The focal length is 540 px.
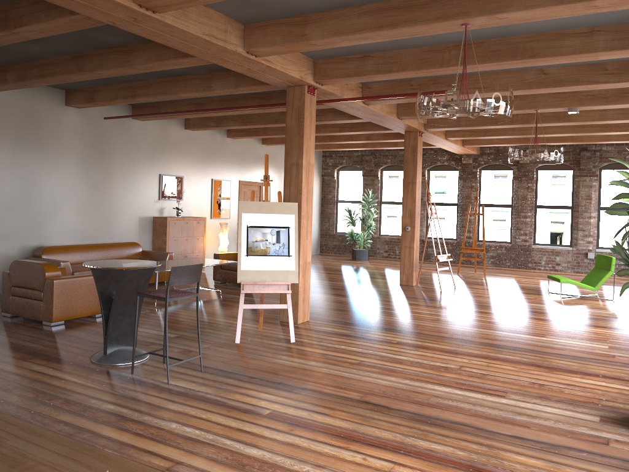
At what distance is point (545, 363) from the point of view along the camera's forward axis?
556 centimetres

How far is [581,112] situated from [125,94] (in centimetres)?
763

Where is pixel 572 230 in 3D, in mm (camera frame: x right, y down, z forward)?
(6604, 495, 13945)

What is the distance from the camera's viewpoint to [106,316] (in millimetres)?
5178

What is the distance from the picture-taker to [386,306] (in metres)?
8.46

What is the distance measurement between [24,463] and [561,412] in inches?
148

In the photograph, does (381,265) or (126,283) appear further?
(381,265)

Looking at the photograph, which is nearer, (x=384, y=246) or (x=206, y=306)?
(x=206, y=306)

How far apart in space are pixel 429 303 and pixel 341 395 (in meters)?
4.80

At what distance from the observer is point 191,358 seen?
4829 mm

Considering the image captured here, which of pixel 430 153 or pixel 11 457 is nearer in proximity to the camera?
pixel 11 457

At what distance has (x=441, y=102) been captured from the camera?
436cm

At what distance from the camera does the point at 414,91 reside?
25.6 feet

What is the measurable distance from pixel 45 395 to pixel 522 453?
11.4ft

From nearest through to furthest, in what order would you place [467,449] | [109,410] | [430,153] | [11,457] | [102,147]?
1. [11,457]
2. [467,449]
3. [109,410]
4. [102,147]
5. [430,153]

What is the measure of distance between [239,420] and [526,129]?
30.7ft

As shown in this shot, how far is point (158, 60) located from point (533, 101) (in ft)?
18.3

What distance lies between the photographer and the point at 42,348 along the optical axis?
554 cm

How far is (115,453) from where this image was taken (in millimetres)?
3289

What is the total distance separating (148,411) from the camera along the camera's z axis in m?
3.96

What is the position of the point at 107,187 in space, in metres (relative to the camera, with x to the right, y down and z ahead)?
(-3.88, -0.45, 10.22)

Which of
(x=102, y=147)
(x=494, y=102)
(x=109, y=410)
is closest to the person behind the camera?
(x=109, y=410)

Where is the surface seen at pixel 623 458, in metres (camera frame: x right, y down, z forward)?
(1.95, 1.56, 3.44)
